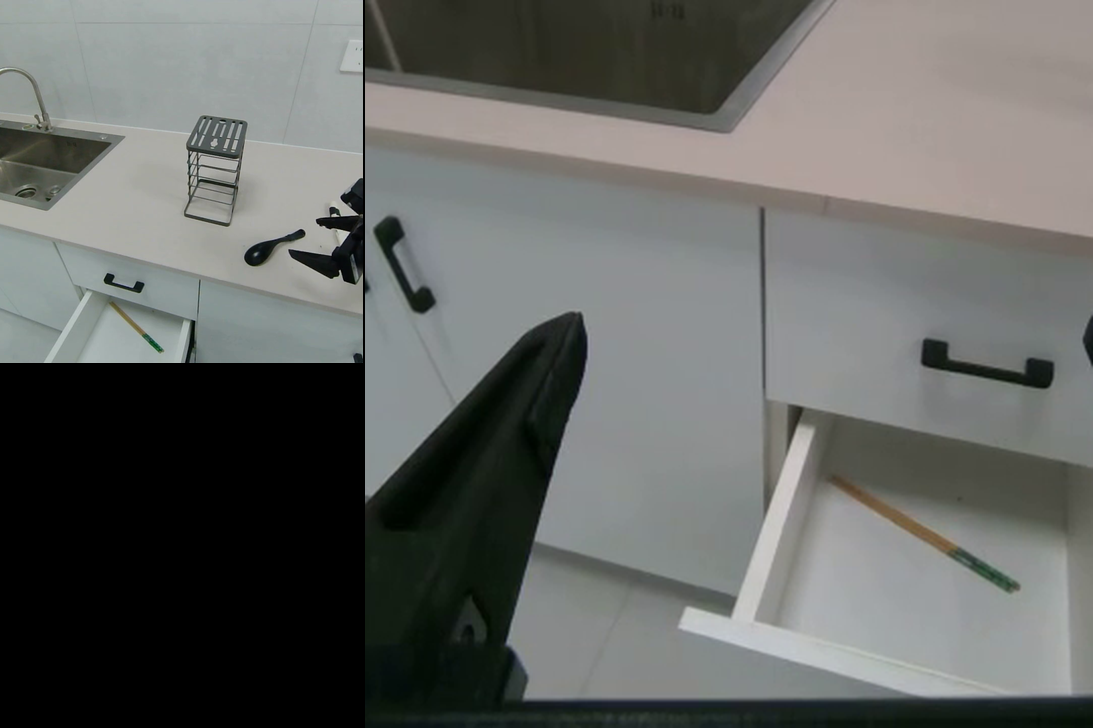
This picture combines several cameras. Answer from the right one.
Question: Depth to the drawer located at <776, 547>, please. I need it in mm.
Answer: Estimated at 567 millimeters.

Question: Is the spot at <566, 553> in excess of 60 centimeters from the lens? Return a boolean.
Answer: True

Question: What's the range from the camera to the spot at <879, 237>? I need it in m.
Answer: Somewhere near 0.472 meters.

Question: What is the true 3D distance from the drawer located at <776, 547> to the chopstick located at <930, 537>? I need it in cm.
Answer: Just about 22.8 centimeters.

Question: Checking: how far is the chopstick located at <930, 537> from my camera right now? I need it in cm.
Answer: Around 70.1 centimeters.

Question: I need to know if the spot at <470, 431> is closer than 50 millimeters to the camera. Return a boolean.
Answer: False

